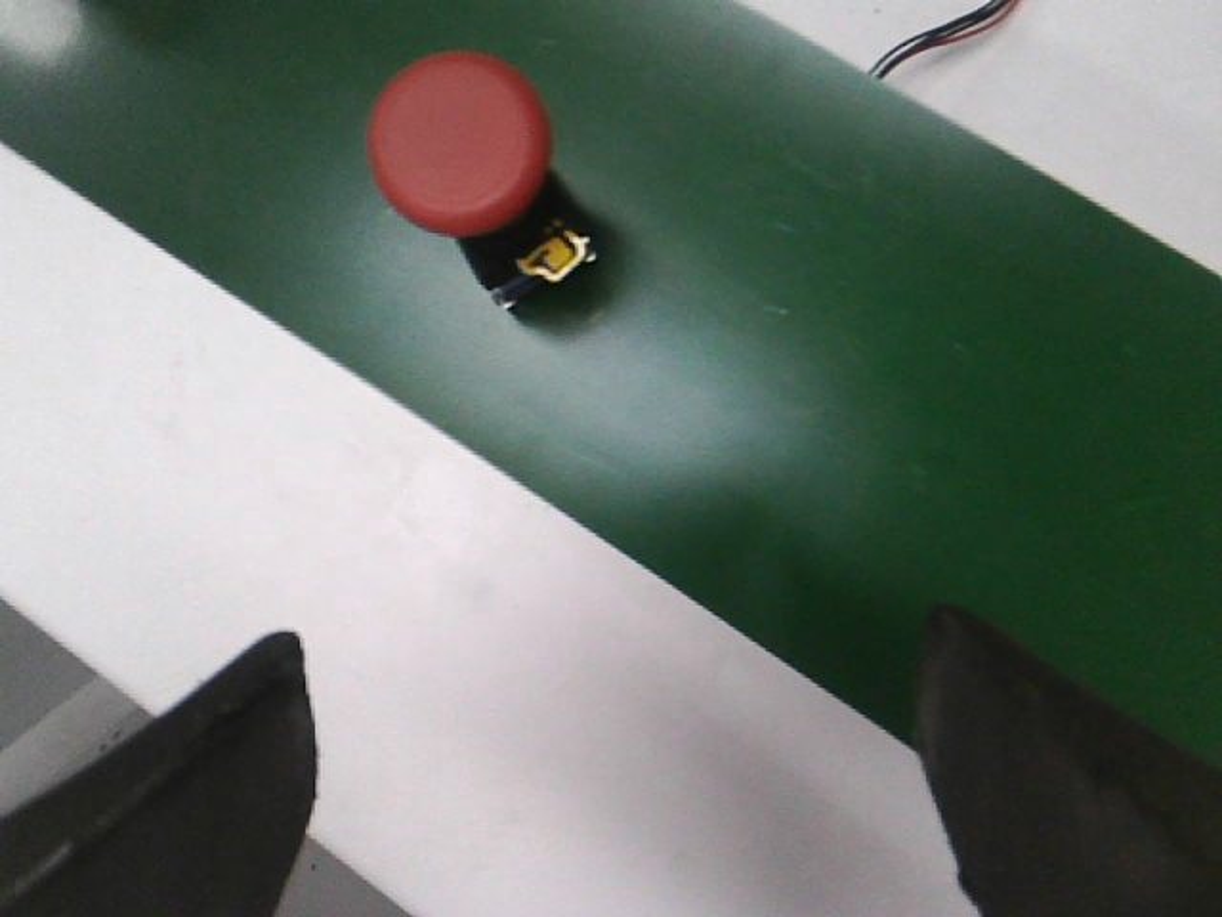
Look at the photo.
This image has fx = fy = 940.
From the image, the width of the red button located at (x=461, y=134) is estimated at 33 mm.
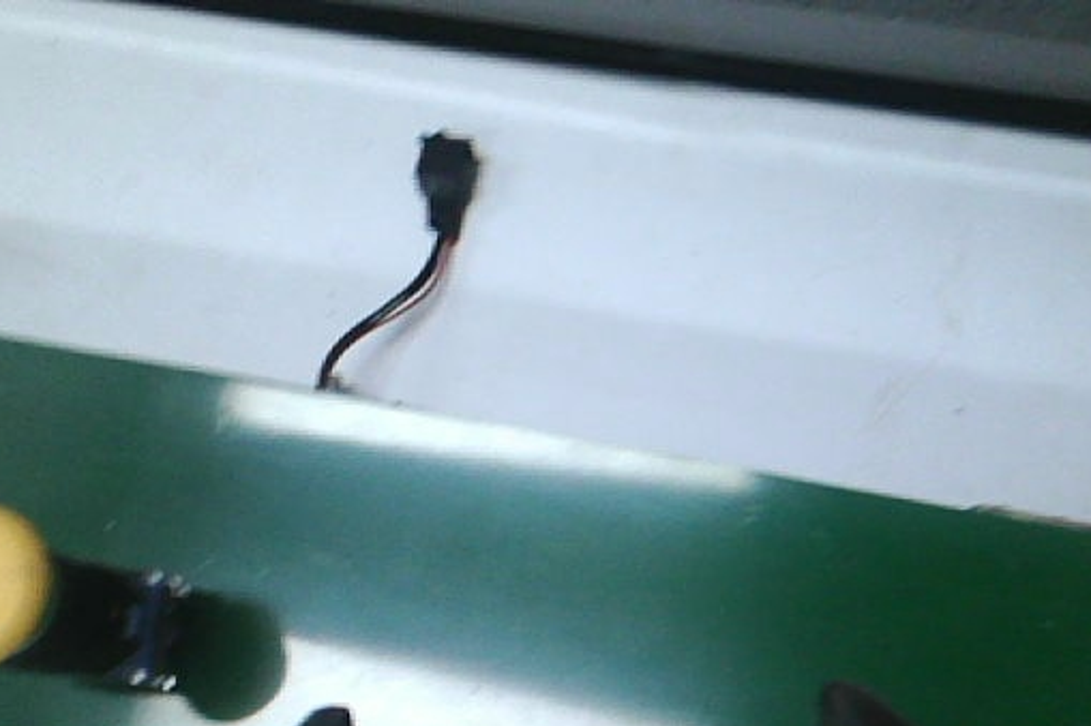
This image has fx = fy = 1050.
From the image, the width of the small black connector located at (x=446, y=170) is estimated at 21 mm.
